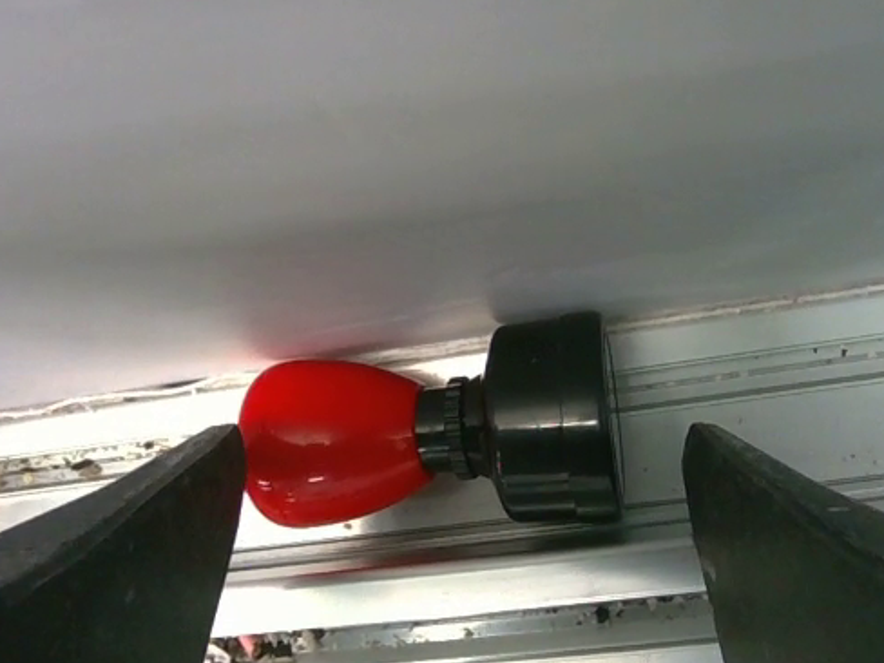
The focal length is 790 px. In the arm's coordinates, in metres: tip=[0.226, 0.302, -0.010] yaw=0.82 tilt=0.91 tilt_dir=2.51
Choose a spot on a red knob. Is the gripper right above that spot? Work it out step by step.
Red knob: at (328, 412)
Where the gripper would land: (459, 429)
Offset right in the image: about -0.025 m
Offset up in the image: about 0.004 m
Image right, in the arm's axes = (cos(yaw), sin(yaw)) = (cos(0.82), sin(0.82)) = (0.682, 0.731)
Image up, in the arm's axes = (-sin(yaw), cos(yaw)) = (-0.731, 0.682)
Move = offset right * image right + offset up * image up = -0.025 * (0.682, 0.731) + 0.004 * (-0.731, 0.682) = (-0.020, -0.016) m
Target = tip + move = (0.226, 0.302) + (-0.020, -0.016) = (0.206, 0.286) m
Length of the move = sqrt((-0.020)^2 + (-0.016)^2) = 0.026 m
Lined up (within 0.02 m)? 0.026 >= 0.02, so no
